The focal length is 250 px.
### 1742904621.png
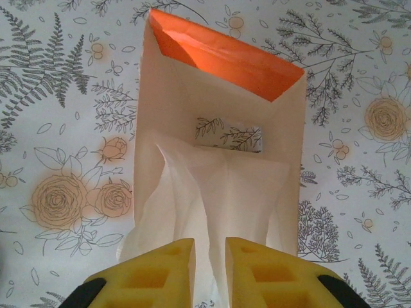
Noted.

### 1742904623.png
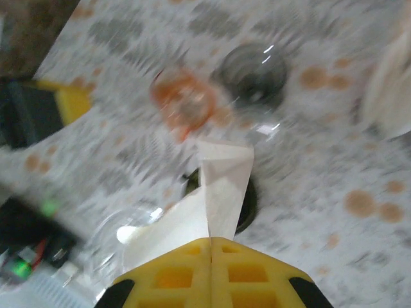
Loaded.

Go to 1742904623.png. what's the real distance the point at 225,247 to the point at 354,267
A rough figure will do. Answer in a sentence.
The estimated distance from the point at 354,267 to the point at 225,247 is 36 centimetres.

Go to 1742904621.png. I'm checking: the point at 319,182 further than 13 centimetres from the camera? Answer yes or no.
yes

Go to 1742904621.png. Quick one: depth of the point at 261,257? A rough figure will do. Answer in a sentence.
The point at 261,257 is at a depth of 7 centimetres.

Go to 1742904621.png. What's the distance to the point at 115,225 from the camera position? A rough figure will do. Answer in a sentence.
The range from the camera to the point at 115,225 is 19 centimetres.

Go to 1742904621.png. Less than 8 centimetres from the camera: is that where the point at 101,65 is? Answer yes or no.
no

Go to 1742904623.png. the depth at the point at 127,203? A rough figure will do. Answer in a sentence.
The range from the camera to the point at 127,203 is 46 centimetres.

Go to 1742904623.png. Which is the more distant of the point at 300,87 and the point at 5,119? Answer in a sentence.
Of the point at 300,87 and the point at 5,119, the camera is farther from the point at 300,87.

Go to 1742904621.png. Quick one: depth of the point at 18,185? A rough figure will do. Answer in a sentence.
By my estimate, the point at 18,185 is 19 centimetres from the camera.

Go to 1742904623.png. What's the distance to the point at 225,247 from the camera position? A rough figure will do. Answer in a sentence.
The point at 225,247 sits 8 centimetres from the camera.

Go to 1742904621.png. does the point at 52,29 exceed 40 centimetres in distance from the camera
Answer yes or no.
no

